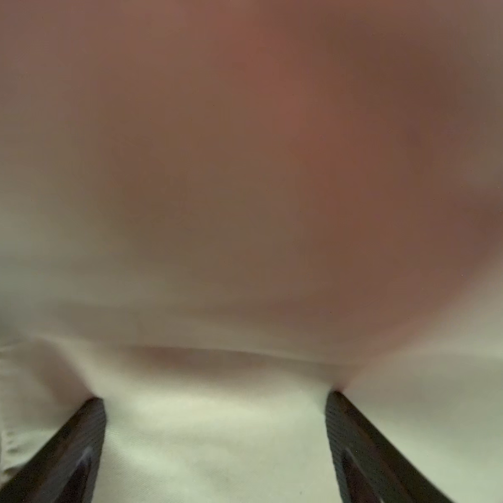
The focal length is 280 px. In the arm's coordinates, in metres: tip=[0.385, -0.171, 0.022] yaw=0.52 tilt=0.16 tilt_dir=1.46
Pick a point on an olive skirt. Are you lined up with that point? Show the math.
Olive skirt: at (208, 444)
Spot straight below the gripper: (215, 400)
Offset right in the image: about -0.002 m
Offset up in the image: about -0.020 m
Image right, in the arm's axes = (cos(yaw), sin(yaw)) = (cos(0.52), sin(0.52)) = (0.868, 0.497)
Image up, in the arm's axes = (-sin(yaw), cos(yaw)) = (-0.497, 0.868)
Move = offset right * image right + offset up * image up = -0.002 * (0.868, 0.497) + (-0.020) * (-0.497, 0.868) = (0.008, -0.018) m
Target = tip + move = (0.385, -0.171) + (0.008, -0.018) = (0.393, -0.189) m
Distance to move = sqrt(0.008^2 + (-0.018)^2) = 0.01970 m
Lined up (within 0.02 m)? 0.01970 < 0.02, so yes
